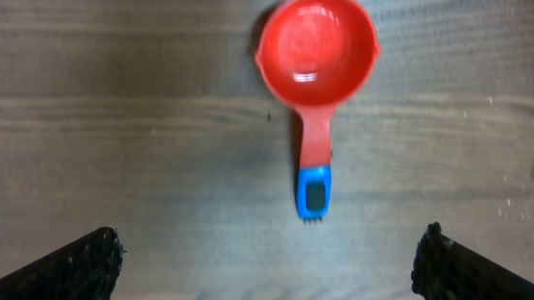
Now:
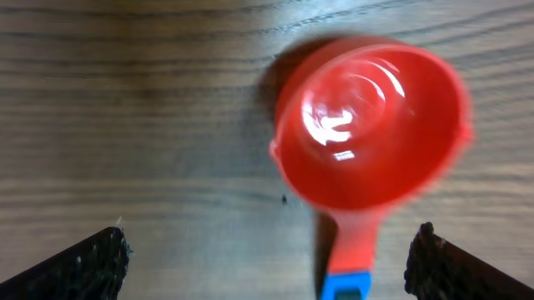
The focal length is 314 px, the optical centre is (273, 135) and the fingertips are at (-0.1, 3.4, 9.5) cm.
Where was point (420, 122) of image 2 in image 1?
[351, 48]
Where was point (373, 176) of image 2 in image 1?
[326, 86]
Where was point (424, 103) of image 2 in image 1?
[352, 33]
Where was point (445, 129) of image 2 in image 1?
[367, 49]
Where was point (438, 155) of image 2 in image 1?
[365, 67]
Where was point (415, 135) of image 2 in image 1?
[351, 58]
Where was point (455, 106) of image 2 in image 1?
[371, 31]
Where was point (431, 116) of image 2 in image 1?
[358, 43]
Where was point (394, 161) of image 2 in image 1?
[339, 77]
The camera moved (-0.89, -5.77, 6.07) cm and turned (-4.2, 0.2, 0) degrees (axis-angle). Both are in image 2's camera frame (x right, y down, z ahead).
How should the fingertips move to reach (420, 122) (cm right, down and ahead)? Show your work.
Match in image 1: (351, 48)
Lens distortion: small
With the camera's turn undone = (351, 48) rotated by (4.2, -0.2, 0) degrees = (352, 23)
Disparity in y = 23 - 122 = -99 px
Pixels from centre = 23 - 135 = -112 px
Depth = (focal length * move down - pixels from centre * move ahead) / disparity = (314 * (-5.77) - (-112) * 6.07) / (-99) = (-1811.78 - (-679.84)) / (-99) = -1131.94 / (-99) = 11.4 cm
Right of the camera = (x - centre x) * depth / focal length = (420 - 273) * 11.4 / 314 = 5.3 cm
Down from the camera = (y - centre y) * depth / focal length = (122 - 135) * 11.4 / 314 = -0.5 cm
Offset = (right, down, depth) - fingertips = (5.3, -0.5, 11.4) - (-0.1, 3.4, 9.5) = (5.4, -3.9, 1.9) cm
Between the fingers? no
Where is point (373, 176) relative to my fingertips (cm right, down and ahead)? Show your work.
Match in image 1: (326, 86)
Lens distortion: small
With the camera's turn undone = (326, 86) rotated by (4.2, -0.2, 0) degrees = (326, 62)
Disparity in y = 62 - 176 = -114 px
Pixels from centre = 62 - 135 = -73 px
Depth = (focal length * move down - pixels from centre * move ahead) / disparity = (314 * (-5.77) - (-73) * 6.07) / (-114) = (-1811.78 - (-443.11)) / (-114) = -1368.67 / (-114) = 12.0 cm
Right of the camera = (x - centre x) * depth / focal length = (373 - 273) * 12.0 / 314 = 3.8 cm
Down from the camera = (y - centre y) * depth / focal length = (176 - 135) * 12.0 / 314 = 1.6 cm
Offset = (right, down, depth) - fingertips = (3.8, 1.6, 12.0) - (-0.1, 3.4, 9.5) = (3.9, -1.8, 2.5) cm
Between the fingers? no
